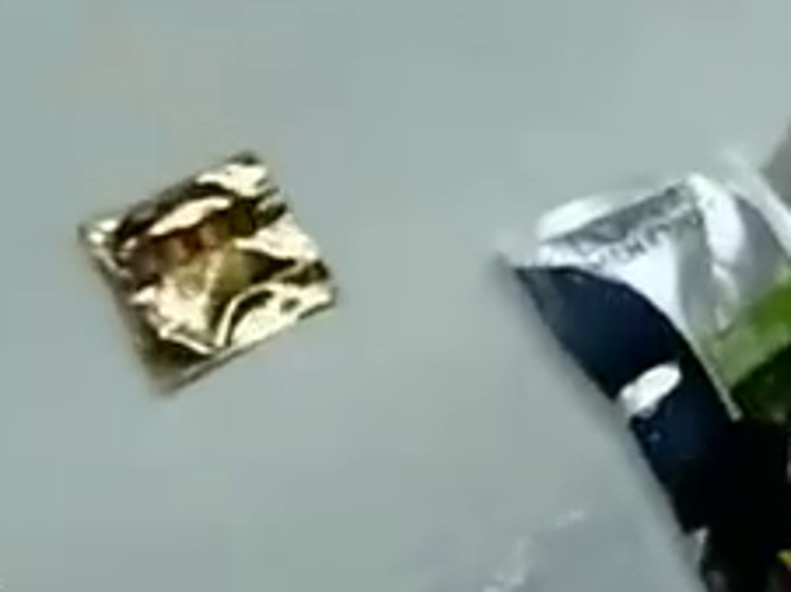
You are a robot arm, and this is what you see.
Q1. For someone being photographed and looking back at this camera, is the small gold foil packet at <208, 267> on their left or right?
1. right 2. left
A1. 1

Q2. Which half of the picture would contain the small gold foil packet at <208, 267>, right or left, after a flip that keeps the left and right edges where they are?
1. right 2. left
A2. 2

